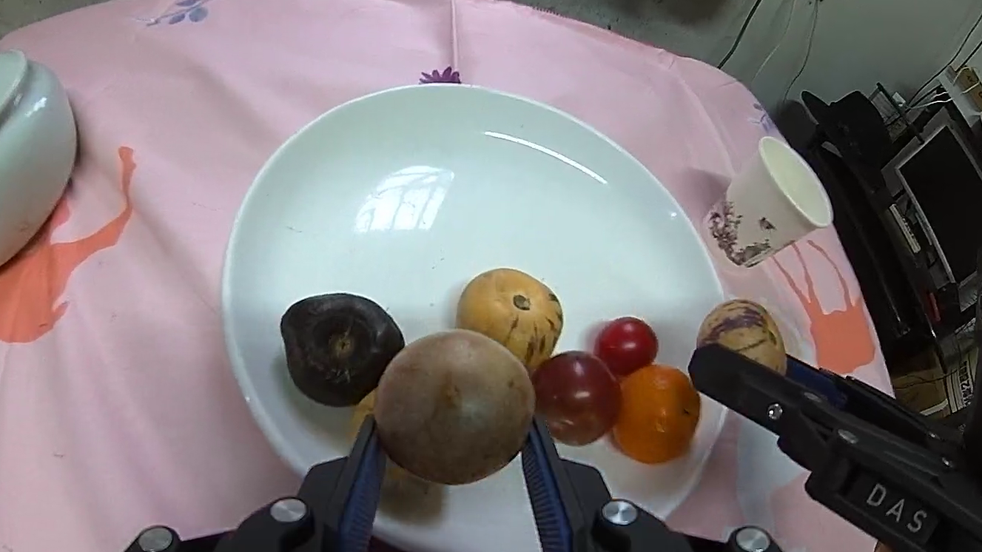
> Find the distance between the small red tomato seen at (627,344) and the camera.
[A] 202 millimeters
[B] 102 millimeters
[A]
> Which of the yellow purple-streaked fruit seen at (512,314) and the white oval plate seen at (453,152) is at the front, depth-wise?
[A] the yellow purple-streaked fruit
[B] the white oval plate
[A]
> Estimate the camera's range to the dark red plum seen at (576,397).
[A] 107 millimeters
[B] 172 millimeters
[B]
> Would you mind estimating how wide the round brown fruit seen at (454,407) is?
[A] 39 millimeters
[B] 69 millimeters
[A]
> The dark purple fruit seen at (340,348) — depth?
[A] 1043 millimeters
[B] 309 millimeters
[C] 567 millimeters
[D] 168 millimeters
[D]
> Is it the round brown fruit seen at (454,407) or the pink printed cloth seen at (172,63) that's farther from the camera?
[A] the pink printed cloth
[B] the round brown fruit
[A]
